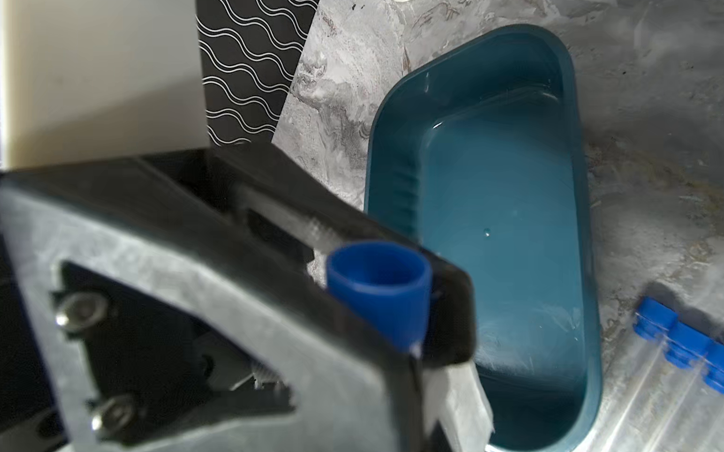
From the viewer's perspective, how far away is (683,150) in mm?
174

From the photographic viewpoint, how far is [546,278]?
0.220m

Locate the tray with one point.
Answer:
[577, 170]

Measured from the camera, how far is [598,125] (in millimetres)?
207

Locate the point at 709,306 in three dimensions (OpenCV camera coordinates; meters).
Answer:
(0.186, 0.040, 0.162)

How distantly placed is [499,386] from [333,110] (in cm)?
38.1

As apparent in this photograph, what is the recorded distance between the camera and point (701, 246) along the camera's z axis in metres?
0.165

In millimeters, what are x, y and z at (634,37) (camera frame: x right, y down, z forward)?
(187, -120, 196)

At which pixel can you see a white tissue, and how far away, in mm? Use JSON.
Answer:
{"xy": [460, 400], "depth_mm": 69}

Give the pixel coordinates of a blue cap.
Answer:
[380, 297]

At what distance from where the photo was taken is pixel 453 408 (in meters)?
0.067

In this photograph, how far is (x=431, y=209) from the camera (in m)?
0.300

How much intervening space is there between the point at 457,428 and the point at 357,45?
1.536 ft

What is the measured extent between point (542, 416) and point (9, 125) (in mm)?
259

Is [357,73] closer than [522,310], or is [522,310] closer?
[522,310]

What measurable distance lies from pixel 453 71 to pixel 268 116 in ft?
1.601

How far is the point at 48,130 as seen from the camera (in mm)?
74

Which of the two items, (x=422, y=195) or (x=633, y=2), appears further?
(x=422, y=195)

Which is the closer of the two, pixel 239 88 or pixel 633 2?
pixel 633 2

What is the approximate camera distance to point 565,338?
0.686ft
